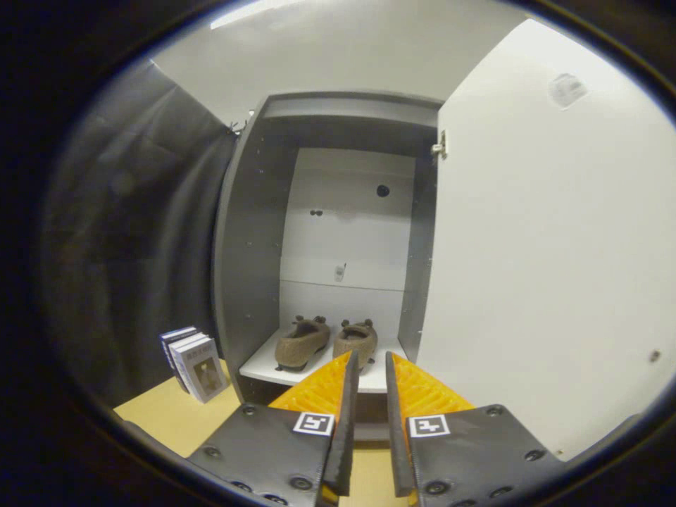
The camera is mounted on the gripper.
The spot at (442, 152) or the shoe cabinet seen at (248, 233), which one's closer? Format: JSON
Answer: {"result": "spot at (442, 152)"}
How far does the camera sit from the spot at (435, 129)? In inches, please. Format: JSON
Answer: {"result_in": 14.9}
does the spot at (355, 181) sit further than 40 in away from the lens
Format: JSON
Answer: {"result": false}
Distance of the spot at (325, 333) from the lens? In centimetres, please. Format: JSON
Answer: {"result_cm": 48.7}
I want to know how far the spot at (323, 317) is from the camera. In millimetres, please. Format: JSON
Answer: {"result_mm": 617}
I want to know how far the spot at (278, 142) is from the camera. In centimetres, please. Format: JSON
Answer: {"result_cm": 50.0}
